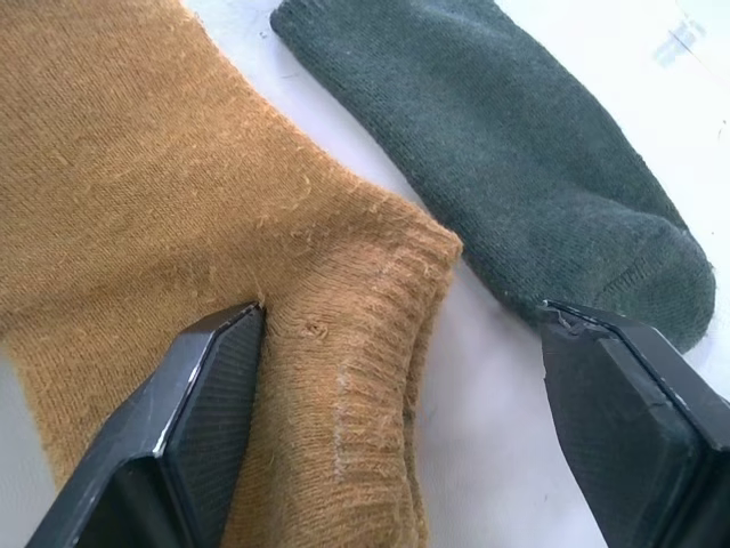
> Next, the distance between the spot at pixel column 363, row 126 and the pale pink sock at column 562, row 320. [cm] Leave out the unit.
No pale pink sock in view
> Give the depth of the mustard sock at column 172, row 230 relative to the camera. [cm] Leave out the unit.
9.7
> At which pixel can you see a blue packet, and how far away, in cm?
Blue packet not found
